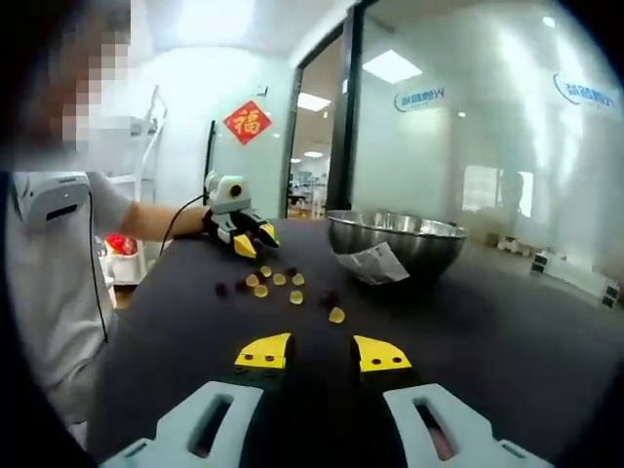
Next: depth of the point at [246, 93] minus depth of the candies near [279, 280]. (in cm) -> approx. 126 cm
